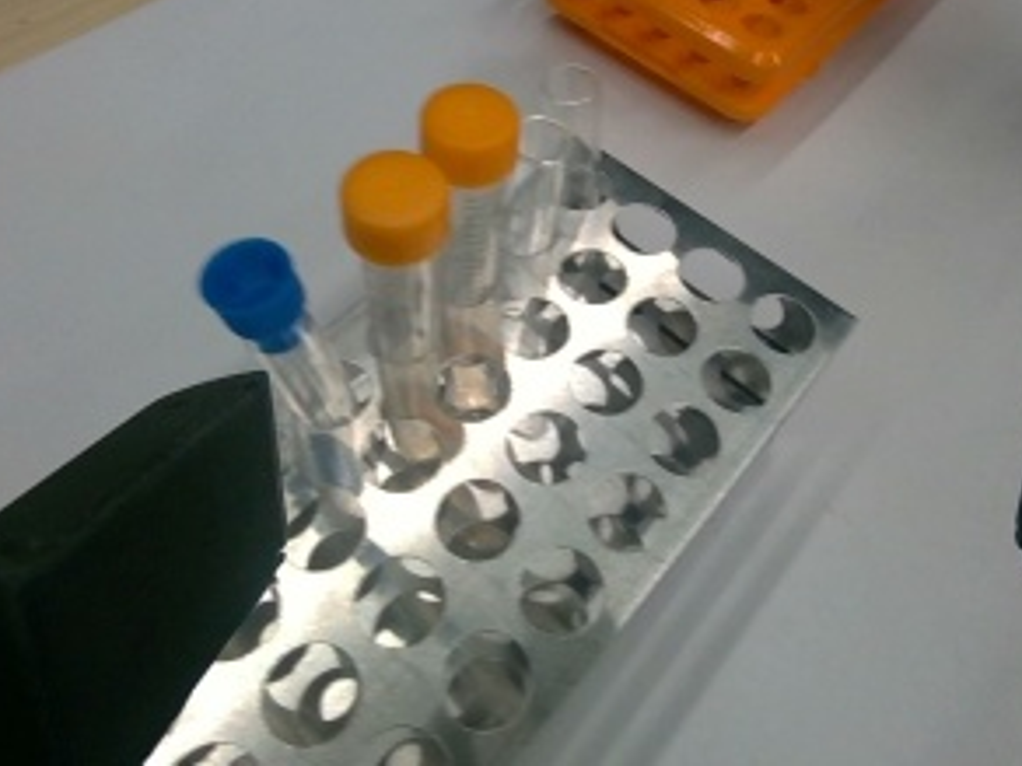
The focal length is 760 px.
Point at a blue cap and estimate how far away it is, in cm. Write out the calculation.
Location: (250, 281)
Endpoints: (206, 264), (303, 312)
Apparent size = √((303 − 206)² + (312 − 264)²) = 108 px
Physical size ≈ 1.8 cm
Depth = focal length × physical size ÷ apparent size = 760 × 1.8 ÷ 108 = 12.7 cm
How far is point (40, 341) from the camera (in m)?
0.256
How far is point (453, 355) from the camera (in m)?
0.187
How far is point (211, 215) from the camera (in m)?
0.291
